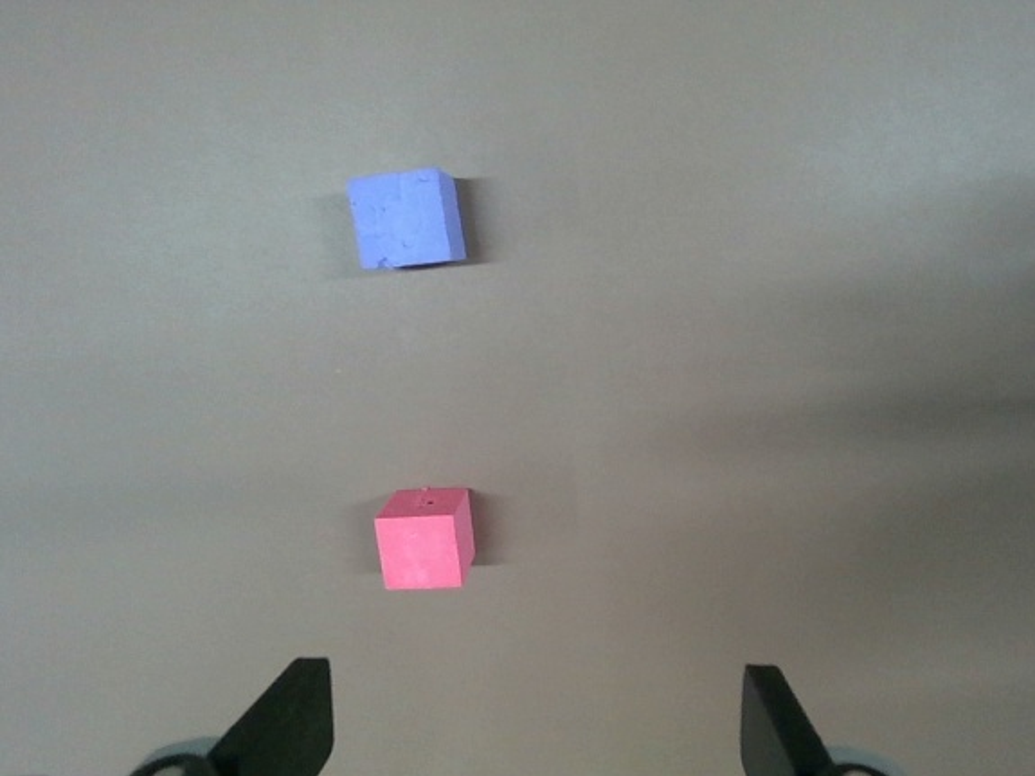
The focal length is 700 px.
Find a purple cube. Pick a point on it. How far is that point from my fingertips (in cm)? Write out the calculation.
Where the fingertips would meet: at (537, 703), depth: about 16.4 cm
Purple cube: at (407, 220), depth: about 45.9 cm
Ahead = object depth - fingertip depth = 45.9 - 16.4 = 29.5 cm
Right of the fingertips: about -10.4 cm
Down from the fingertips: about -20.7 cm
Distance = sqrt(ahead^2 + right^2 + down^2) = sqrt(29.5^2 + (-10.4)^2 + (-20.7)^2) = 37.5 cm
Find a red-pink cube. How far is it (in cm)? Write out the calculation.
Position in the image: (425, 541)
Edges: (424, 488), (424, 589)
Size in the image = 589 - 488 = 101 px
True size: about 8.0 cm
Distance from the camera = focal length * true size / size in the image = 700 * 8.0 / 101 = 55.4 cm
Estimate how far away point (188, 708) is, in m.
0.63
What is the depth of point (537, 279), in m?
0.52
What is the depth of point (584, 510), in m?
0.57
